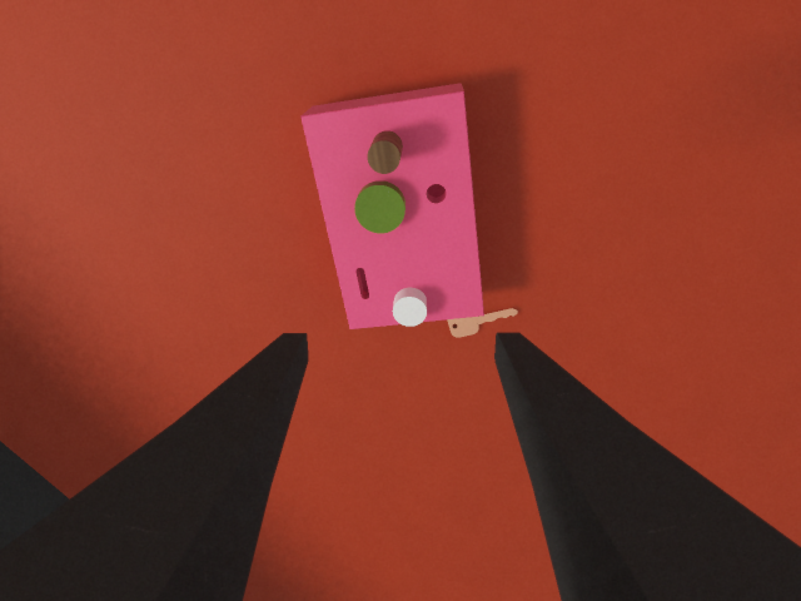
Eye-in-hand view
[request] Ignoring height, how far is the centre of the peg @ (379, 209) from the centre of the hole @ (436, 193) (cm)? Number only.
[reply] 3.3
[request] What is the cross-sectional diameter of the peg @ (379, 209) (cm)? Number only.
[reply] 2.9
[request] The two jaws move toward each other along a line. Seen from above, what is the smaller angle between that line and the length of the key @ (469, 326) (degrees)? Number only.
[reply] 17
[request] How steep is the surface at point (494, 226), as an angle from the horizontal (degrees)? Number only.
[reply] 0
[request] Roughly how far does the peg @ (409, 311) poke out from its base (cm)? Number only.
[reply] 1.3
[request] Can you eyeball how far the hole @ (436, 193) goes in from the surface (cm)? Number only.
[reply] 1.2
